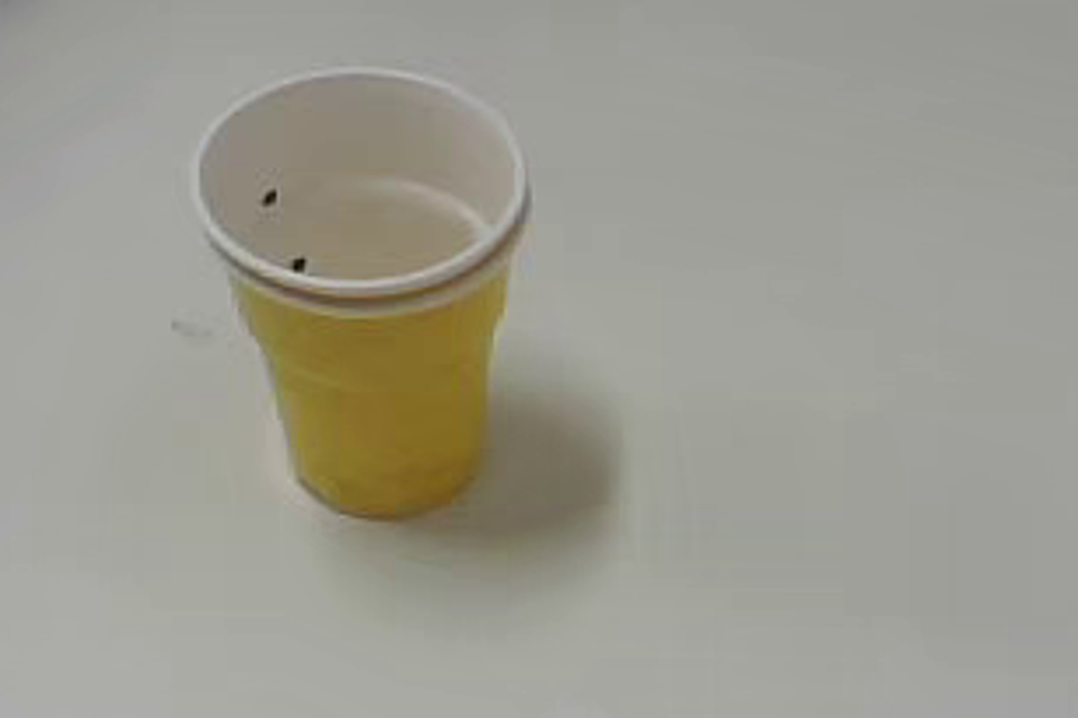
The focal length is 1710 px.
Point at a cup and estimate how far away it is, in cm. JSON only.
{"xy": [358, 197], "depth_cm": 39.1}
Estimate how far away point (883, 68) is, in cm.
51.0
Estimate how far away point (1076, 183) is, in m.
0.481
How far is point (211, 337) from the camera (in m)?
0.435
